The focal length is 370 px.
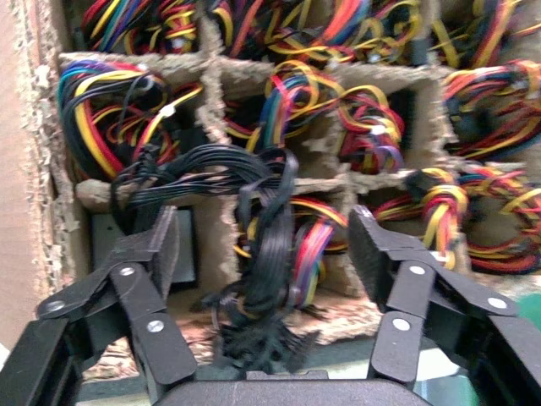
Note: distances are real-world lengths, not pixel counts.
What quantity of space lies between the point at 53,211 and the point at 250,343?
0.125 m

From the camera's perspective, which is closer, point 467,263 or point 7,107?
point 7,107

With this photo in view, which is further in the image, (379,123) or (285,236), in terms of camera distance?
(379,123)

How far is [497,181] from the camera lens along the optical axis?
0.287 m

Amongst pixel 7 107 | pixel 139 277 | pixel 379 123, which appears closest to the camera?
pixel 139 277

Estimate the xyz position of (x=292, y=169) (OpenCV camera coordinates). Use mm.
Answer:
(11, -18, 198)

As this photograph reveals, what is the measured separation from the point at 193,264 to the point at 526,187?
249 millimetres

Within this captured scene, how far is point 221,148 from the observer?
0.208 meters

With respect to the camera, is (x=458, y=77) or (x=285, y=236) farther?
(x=458, y=77)

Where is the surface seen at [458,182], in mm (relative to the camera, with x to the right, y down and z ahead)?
(150, -16, 309)

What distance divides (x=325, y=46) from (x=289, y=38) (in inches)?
0.91

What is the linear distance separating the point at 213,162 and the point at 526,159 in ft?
0.922

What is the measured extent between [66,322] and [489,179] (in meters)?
0.302

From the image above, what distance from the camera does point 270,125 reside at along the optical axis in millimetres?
232

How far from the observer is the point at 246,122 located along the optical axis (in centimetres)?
27.2

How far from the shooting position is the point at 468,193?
0.310m

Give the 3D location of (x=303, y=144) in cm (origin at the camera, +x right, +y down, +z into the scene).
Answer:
(2.6, -4.6, 29.5)

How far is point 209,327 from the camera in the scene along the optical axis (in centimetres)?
22.0

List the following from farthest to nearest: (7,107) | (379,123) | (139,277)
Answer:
(379,123)
(7,107)
(139,277)

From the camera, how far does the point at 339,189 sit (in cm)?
27.0

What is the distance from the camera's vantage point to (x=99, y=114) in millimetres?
215

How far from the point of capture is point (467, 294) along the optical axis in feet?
0.338

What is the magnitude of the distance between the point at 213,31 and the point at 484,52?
0.225m
